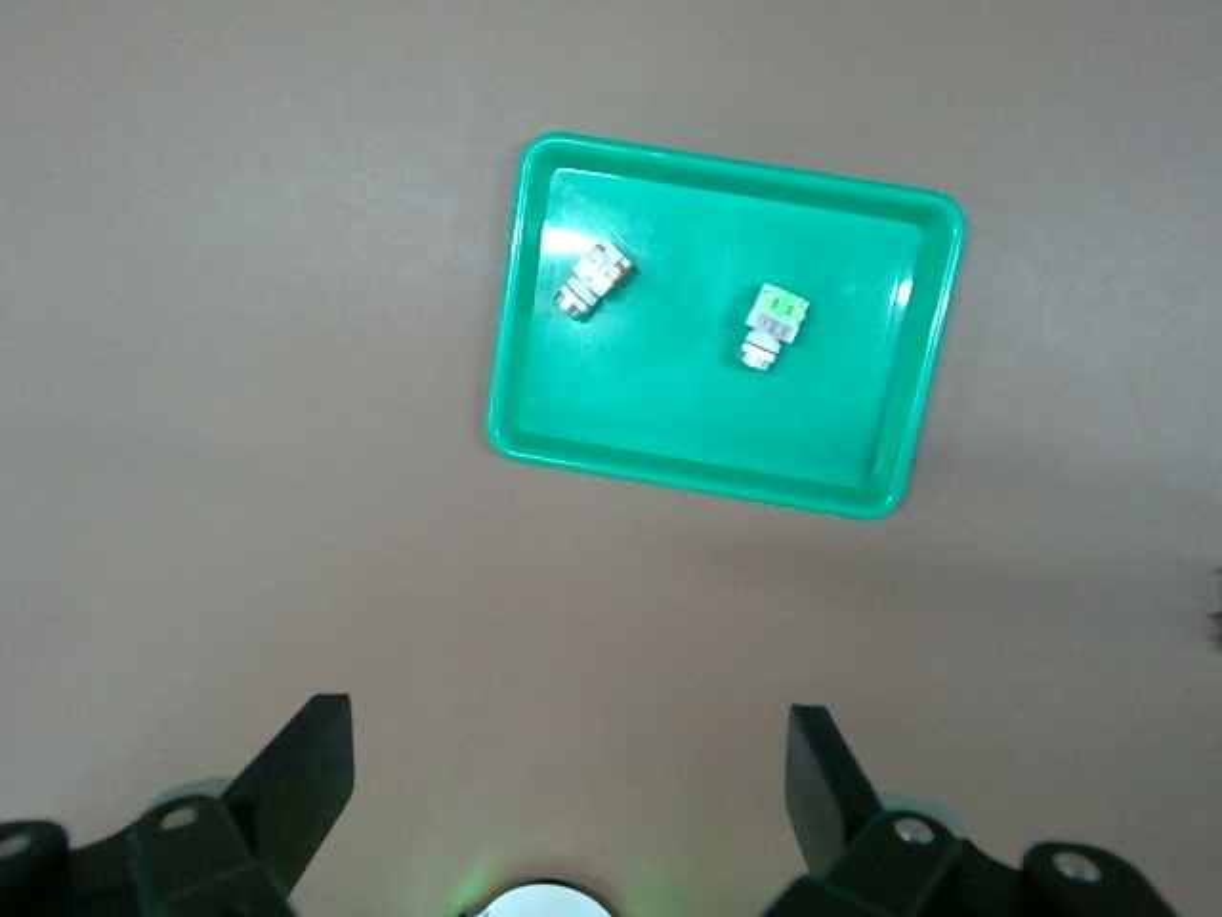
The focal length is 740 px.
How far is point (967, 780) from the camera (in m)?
0.658
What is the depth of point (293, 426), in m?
0.628
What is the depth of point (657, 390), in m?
0.606
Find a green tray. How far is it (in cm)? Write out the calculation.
Position in the image: (638, 392)
Edge pixels: (504, 292), (934, 361)
Size in pixels = sqrt((934 - 504)**2 + (361 - 292)**2) = 436 px
Real size ~ 33.6 cm
Distance = focal length * real size / size in pixels = 740 * 33.6 / 436 = 57.0 cm
